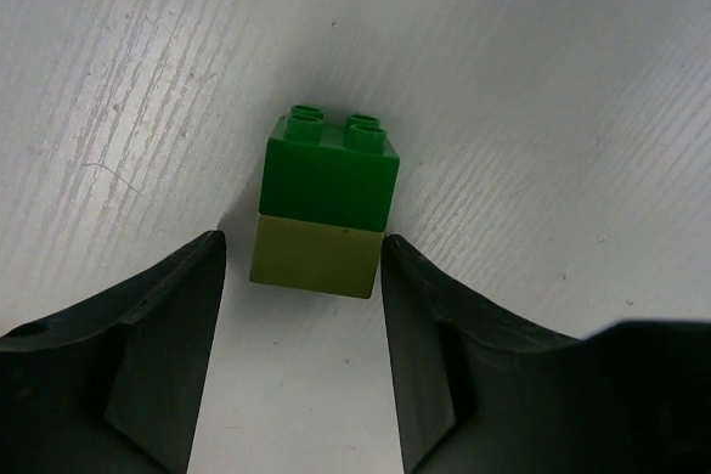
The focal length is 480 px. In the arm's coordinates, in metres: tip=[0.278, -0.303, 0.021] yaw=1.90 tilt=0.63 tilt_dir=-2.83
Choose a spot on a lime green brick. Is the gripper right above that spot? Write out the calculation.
Lime green brick: pixel (299, 254)
Spot straight below the gripper: (299, 243)
Offset right in the image ≈ 0.001 m
Offset up in the image ≈ 0.009 m (as if seen from straight overhead; perspective puts the point's pixel below the landing spot)
Image right, in the arm's axes = (cos(yaw), sin(yaw)) = (cos(1.90), sin(1.90)) = (-0.323, 0.946)
Image up, in the arm's axes = (-sin(yaw), cos(yaw)) = (-0.946, -0.323)
Move = offset right · image right + offset up · image up = 0.001 · (-0.323, 0.946) + 0.009 · (-0.946, -0.323) = (-0.009, -0.002) m
Target = tip + move = (0.278, -0.303) + (-0.009, -0.002) = (0.269, -0.305) m
Distance to move = √((-0.009)² + (-0.002)²) = 0.009 m
Lined up (within 0.02 m)? 0.009 < 0.02, so yes
